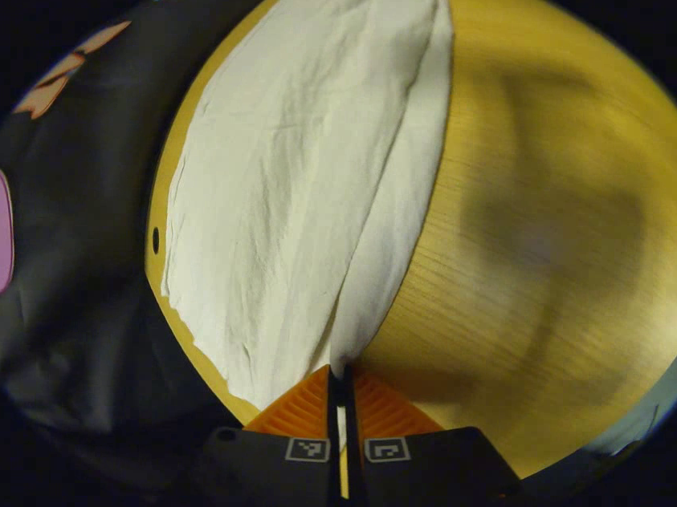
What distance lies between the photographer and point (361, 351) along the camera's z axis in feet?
0.458

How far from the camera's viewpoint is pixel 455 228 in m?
0.106

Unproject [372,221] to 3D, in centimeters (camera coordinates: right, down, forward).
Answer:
(1.8, -1.9, 13.3)

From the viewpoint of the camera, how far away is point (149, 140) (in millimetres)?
358

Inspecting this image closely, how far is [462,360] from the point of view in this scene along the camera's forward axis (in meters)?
0.106

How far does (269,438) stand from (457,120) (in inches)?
6.61

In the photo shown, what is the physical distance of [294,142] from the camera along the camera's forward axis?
0.165 metres

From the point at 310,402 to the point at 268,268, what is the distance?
11.5cm

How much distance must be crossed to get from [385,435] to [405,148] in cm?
14.6

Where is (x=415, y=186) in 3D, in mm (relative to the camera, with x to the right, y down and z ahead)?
(37, -37, 116)

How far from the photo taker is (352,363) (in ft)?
0.462

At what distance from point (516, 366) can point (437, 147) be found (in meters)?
0.125

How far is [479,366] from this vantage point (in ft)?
0.329

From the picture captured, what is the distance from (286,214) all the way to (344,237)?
0.177 ft

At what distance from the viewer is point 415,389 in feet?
0.398

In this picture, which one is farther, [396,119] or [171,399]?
[171,399]

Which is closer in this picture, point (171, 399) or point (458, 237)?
point (458, 237)

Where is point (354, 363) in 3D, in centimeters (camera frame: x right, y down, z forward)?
(0.9, 7.5, 14.1)

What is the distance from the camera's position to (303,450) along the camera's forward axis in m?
0.057

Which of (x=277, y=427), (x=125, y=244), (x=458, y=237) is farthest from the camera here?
(x=125, y=244)

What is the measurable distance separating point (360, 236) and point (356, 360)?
84mm

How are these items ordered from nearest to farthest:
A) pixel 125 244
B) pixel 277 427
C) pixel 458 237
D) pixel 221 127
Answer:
pixel 277 427 < pixel 458 237 < pixel 221 127 < pixel 125 244

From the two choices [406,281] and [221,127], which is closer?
[406,281]
